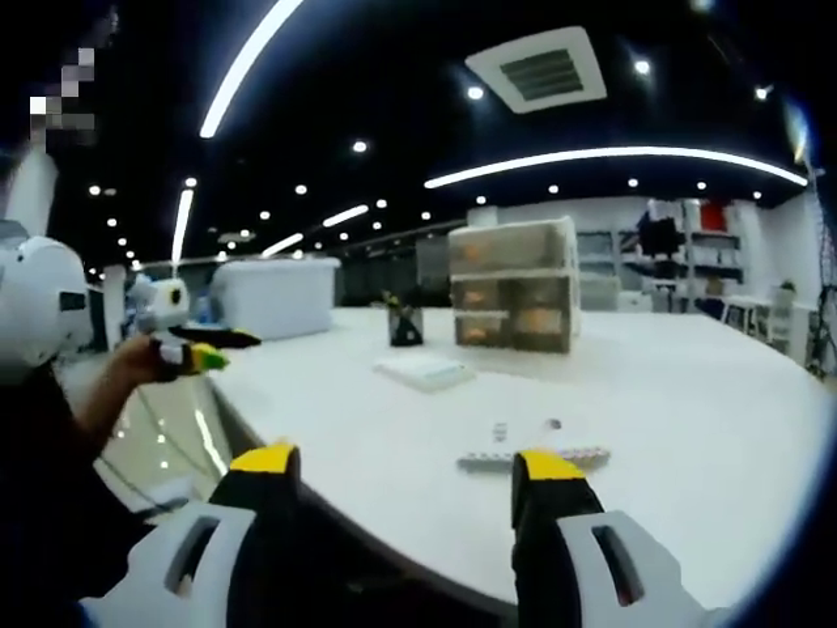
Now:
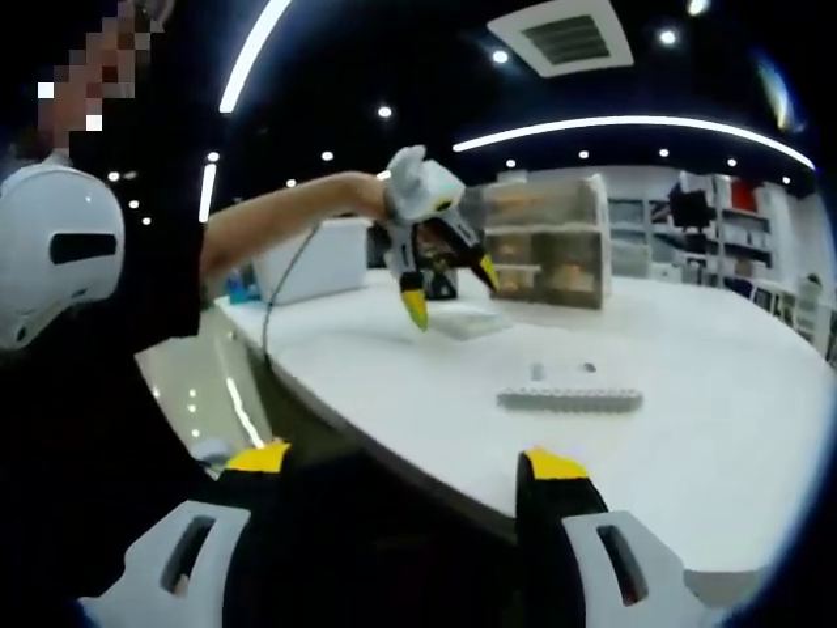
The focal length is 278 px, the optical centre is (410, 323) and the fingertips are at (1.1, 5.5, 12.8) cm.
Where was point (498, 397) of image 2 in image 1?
[459, 462]
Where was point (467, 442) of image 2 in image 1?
[425, 511]
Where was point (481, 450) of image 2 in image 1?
[443, 517]
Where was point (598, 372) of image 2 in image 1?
[563, 428]
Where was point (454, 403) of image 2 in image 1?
[413, 468]
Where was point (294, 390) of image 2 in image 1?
[254, 441]
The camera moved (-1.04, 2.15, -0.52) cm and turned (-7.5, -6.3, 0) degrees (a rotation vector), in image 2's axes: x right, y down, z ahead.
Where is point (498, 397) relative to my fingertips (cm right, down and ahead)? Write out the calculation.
Same point in image 1: (459, 462)
Lens distortion: too large to triangulate
Estimated depth ~ 18.8 cm
Right of the camera ~ 6.4 cm
Down from the camera ~ 5.3 cm
Offset = (right, down, depth) - fingertips = (6.4, 5.3, 18.8) - (1.1, 5.5, 12.8) = (5.3, -0.2, 6.0) cm
Is that point where the fingertips would close? no
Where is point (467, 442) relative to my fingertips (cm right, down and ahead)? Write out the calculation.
Same point in image 1: (425, 511)
Lens distortion: too large to triangulate
Estimated depth ~ 15.6 cm
Right of the camera ~ 3.5 cm
Down from the camera ~ 7.3 cm
Offset = (right, down, depth) - fingertips = (3.5, 7.3, 15.6) - (1.1, 5.5, 12.8) = (2.4, 1.8, 2.8) cm
Is that point where the fingertips would close? no
